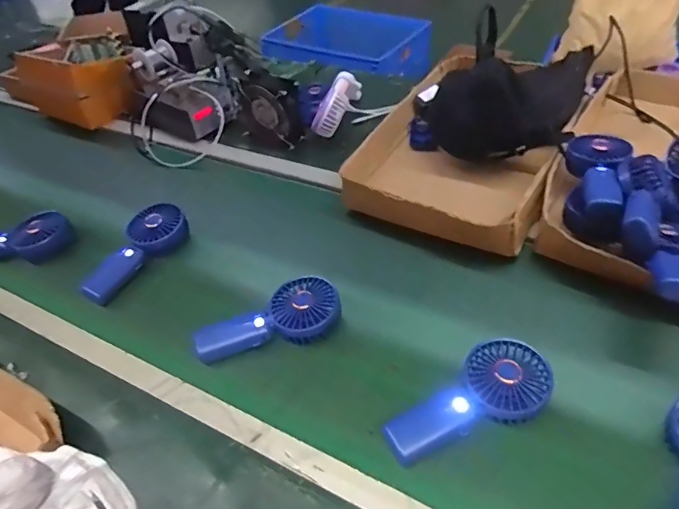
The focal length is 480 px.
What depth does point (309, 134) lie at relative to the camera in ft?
2.98

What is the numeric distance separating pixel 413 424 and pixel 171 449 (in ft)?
0.82

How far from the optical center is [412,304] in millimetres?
692

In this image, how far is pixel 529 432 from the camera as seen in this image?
1.709 feet

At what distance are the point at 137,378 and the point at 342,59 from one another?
1.66 meters

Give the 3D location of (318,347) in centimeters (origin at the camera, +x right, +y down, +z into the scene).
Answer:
(-2.7, 11.7, 60.5)

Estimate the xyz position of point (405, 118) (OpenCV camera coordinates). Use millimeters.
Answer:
(125, -256, 909)

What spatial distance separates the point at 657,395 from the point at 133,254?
2.272ft

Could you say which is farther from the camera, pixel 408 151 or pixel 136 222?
pixel 408 151

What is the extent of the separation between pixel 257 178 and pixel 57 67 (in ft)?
1.51

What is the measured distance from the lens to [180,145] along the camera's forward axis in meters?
0.91

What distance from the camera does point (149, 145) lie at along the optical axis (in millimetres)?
899

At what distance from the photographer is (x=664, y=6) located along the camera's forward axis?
160.7 centimetres

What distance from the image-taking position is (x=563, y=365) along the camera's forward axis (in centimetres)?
60.5

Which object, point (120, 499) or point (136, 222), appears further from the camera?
point (136, 222)

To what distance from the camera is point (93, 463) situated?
0.40m

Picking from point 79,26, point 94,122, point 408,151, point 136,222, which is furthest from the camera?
point 79,26

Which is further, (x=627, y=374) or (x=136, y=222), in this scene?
(x=136, y=222)

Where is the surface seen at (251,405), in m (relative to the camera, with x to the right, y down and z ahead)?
(-0.110, 0.189, 0.601)

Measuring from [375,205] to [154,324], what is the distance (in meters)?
0.35

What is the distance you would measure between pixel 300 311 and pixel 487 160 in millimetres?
442

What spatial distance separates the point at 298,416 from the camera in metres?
0.59

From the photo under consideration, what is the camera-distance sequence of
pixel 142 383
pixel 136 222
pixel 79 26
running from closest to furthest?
pixel 142 383 → pixel 136 222 → pixel 79 26
